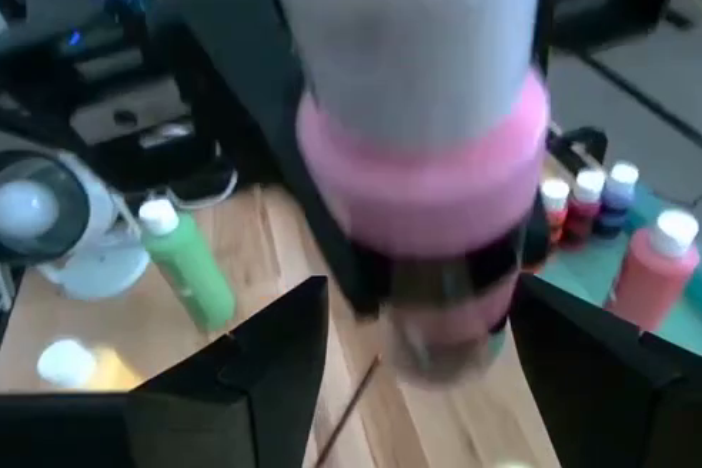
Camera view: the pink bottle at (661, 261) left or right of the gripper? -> right
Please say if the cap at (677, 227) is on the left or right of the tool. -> right
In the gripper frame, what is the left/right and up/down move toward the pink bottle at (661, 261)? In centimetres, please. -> right 20.2, then down 10.5
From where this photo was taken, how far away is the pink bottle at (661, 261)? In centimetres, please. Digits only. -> 35.2
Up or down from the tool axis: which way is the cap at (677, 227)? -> down
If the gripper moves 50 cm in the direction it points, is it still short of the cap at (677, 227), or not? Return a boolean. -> false
